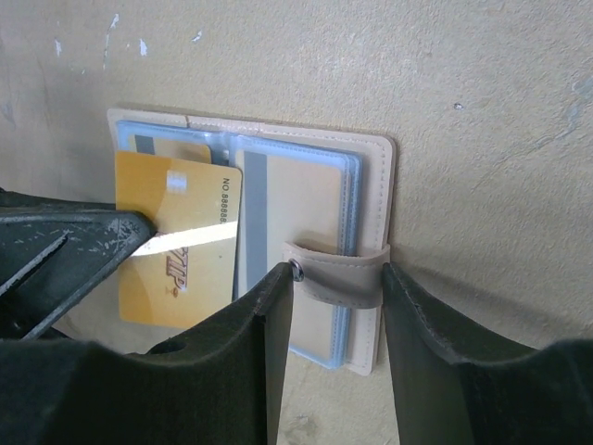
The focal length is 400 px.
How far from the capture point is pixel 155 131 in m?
0.201

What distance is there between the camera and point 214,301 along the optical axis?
0.647ft

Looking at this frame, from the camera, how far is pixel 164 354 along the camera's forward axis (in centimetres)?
7.0

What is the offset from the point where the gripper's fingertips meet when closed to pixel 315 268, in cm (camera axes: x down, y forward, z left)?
(0.0, 0.8, 0.7)

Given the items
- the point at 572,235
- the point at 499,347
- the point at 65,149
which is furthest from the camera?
the point at 65,149

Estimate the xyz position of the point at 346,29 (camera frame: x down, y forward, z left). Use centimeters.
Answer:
(-6.7, 13.9, -1.8)

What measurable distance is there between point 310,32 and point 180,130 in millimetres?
78

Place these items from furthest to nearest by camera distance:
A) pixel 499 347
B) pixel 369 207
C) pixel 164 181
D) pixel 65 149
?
pixel 65 149 > pixel 164 181 > pixel 369 207 > pixel 499 347

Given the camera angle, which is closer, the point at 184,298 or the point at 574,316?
the point at 574,316

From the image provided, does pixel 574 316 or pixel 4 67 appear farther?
pixel 4 67

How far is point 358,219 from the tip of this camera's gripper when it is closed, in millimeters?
21

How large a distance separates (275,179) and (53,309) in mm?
119

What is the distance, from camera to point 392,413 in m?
0.179

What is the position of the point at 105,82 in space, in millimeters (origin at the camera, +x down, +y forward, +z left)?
(-74, 223, 100)

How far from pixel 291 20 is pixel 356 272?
96mm

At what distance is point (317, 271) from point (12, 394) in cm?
12.7

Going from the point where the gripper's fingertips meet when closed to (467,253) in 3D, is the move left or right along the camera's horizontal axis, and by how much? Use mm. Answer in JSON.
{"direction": "right", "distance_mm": 46}

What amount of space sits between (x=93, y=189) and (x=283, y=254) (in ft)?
0.508

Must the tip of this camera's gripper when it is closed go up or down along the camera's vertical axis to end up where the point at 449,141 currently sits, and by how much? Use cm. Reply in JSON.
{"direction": "up", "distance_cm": 4.5}

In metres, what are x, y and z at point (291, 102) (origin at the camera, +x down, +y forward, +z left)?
(-0.047, 0.161, 0.002)

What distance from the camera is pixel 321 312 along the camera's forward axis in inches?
6.80

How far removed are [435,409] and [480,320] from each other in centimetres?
9.1

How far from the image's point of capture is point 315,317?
6.91 inches

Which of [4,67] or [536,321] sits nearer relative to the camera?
[536,321]

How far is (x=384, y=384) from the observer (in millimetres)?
177

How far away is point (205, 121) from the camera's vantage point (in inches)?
7.32

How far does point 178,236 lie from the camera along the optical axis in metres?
0.189
